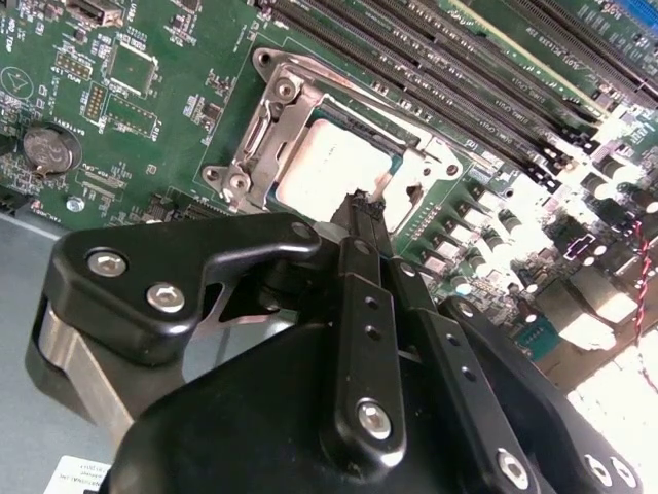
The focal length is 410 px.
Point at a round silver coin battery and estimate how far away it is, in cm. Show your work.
Location: (51, 149)
Endpoints: (26, 161), (73, 135)
Size in pixels = √((73 − 26)² + (161 − 135)²) = 54 px
Actual size ≈ 2.4 cm
Depth = focal length × actual size ÷ size in pixels = 410 × 2.4 ÷ 54 = 18.2 cm
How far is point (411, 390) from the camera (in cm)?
8.2
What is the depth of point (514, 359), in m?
0.103
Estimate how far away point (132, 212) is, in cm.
19.7
